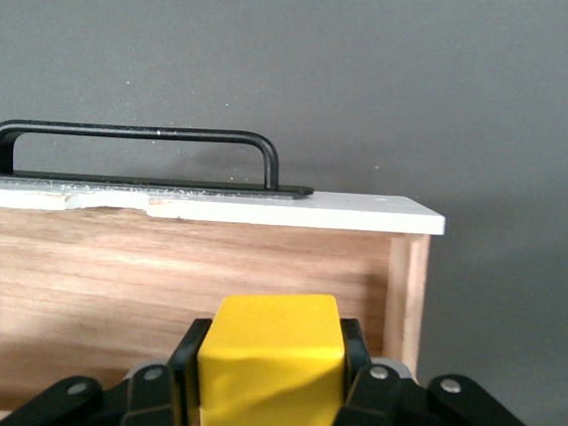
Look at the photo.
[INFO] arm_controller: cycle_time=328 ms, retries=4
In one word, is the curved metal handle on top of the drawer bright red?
Black.
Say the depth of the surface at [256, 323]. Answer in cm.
approximately 14.2 centimetres
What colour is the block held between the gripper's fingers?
The block is yellow.
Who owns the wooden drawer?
The photo can't tell me that.
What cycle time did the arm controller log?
328 ms.
